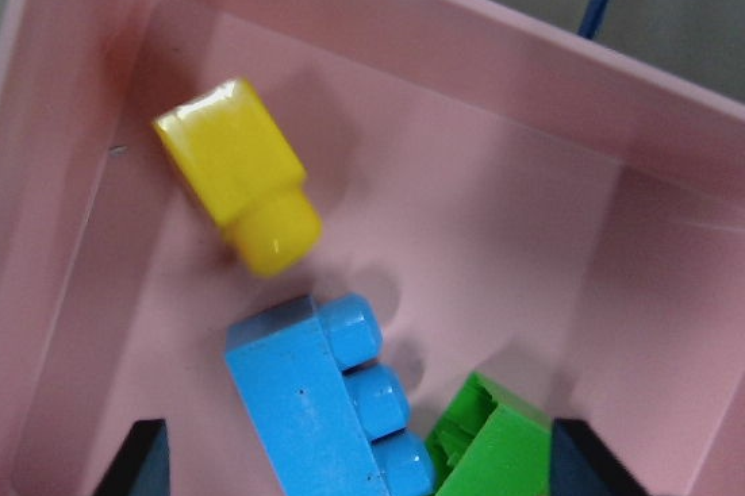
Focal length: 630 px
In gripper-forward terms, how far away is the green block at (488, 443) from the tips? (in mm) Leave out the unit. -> 81
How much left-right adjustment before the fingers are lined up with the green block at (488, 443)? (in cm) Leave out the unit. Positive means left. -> -5.5
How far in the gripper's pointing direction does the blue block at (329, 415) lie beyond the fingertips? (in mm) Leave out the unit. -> 73
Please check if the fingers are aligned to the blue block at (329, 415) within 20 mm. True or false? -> False.
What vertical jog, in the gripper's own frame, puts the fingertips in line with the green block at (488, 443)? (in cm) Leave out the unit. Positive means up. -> -4.6
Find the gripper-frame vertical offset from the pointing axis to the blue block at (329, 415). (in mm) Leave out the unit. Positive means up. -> -31
